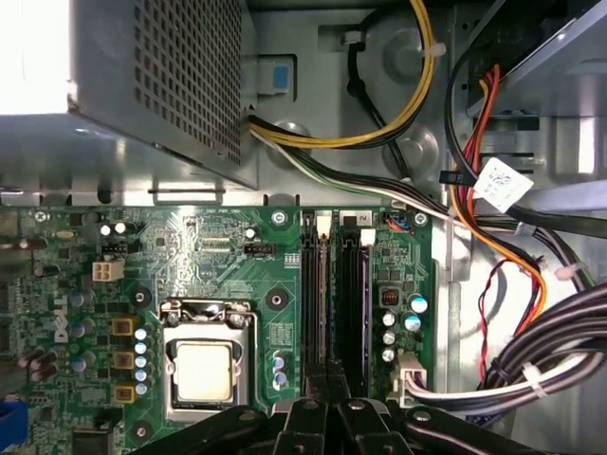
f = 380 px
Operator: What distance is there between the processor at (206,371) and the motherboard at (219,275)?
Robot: 0.05 metres
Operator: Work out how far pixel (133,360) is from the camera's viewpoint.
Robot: 0.20 metres
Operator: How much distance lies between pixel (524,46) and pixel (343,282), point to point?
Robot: 0.12 metres
